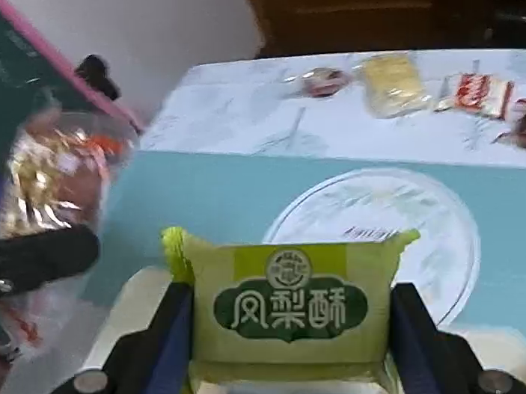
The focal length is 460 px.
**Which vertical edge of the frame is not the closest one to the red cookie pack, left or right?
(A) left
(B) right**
A

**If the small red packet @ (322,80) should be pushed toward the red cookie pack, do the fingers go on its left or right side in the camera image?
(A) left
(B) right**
A

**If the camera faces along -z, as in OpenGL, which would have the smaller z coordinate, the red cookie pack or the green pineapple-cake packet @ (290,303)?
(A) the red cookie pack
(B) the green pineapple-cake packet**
A

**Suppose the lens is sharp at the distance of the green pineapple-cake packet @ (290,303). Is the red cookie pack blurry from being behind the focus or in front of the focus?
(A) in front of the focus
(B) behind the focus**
B

